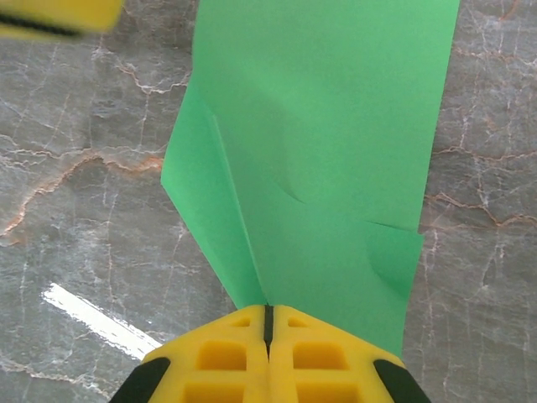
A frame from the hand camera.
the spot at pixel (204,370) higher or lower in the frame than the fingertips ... lower
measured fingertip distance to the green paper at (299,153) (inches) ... 2.3
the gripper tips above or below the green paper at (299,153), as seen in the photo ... below
